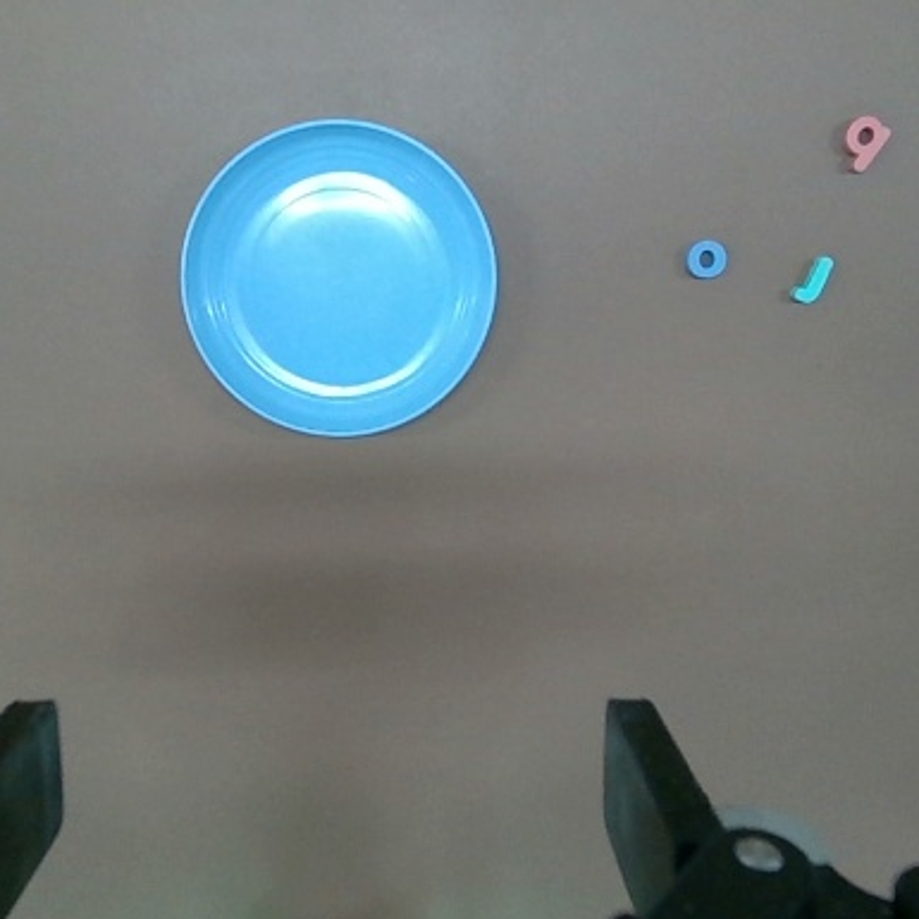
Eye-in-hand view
**In the approach direction, what's the distance between the fingertips and the blue plate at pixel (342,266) in cm?**
43.9

**Relative to the claw's center line in the wrist camera, how far up or down is the blue plate in cm?**
9.1 up

